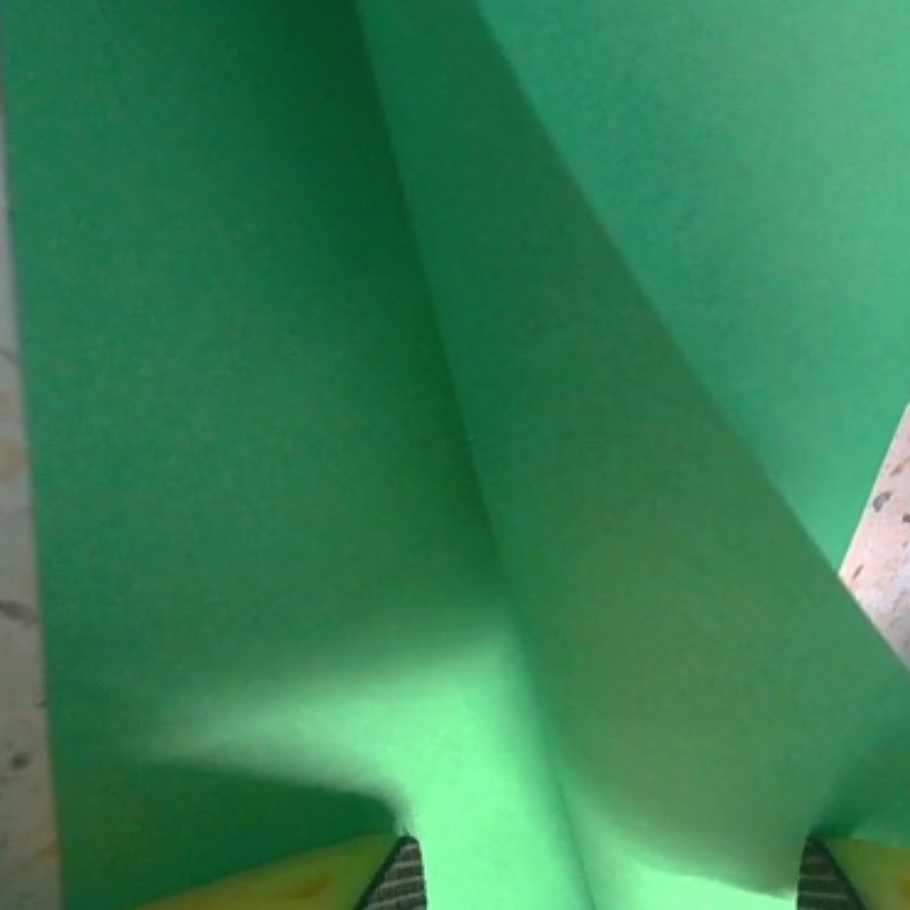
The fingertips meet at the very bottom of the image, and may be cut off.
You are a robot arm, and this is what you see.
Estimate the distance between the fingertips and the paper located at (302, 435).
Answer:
Approximately 0.054 meters
